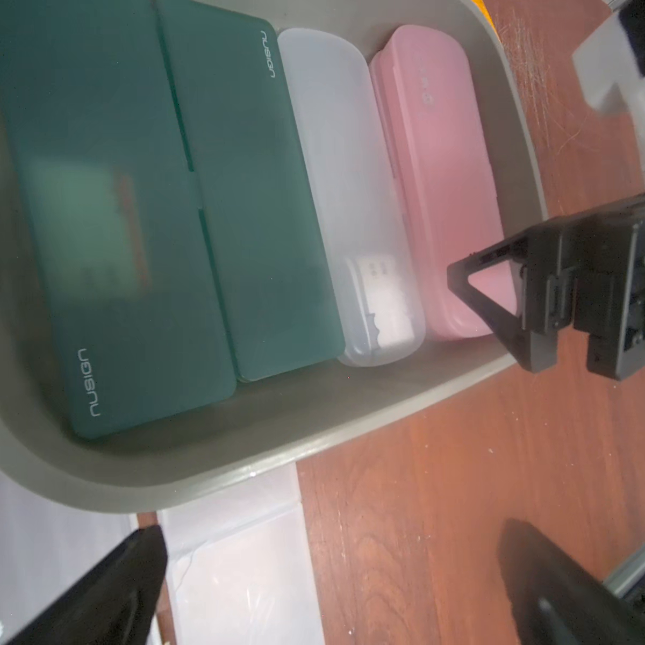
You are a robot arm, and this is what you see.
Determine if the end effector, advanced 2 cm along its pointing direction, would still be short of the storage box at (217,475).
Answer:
yes
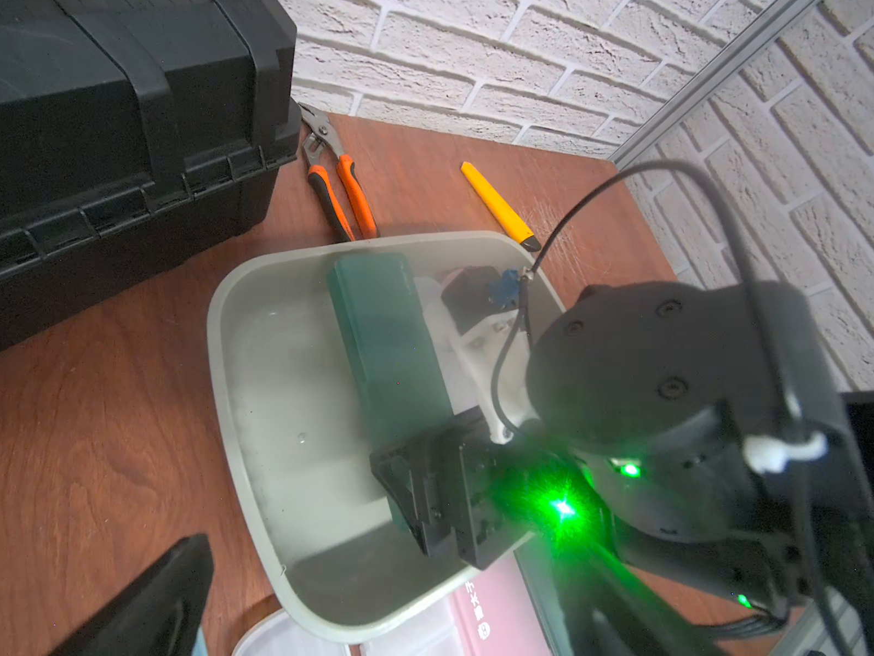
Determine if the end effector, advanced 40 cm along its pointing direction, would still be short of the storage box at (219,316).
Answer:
no
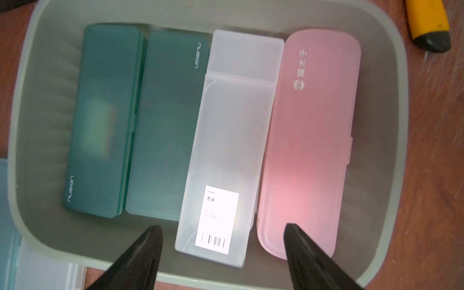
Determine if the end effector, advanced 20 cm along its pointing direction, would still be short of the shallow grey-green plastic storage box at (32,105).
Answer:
no
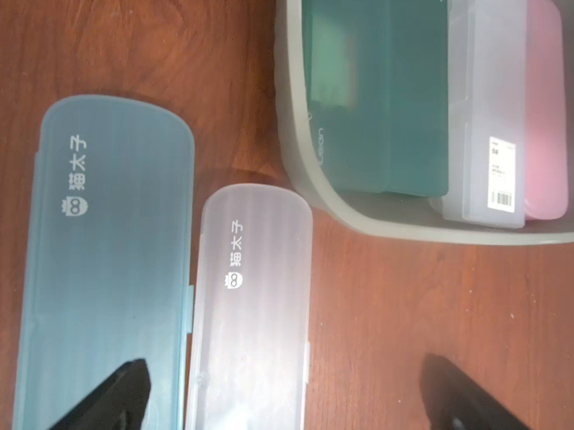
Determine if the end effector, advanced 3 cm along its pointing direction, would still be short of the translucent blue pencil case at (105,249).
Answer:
yes
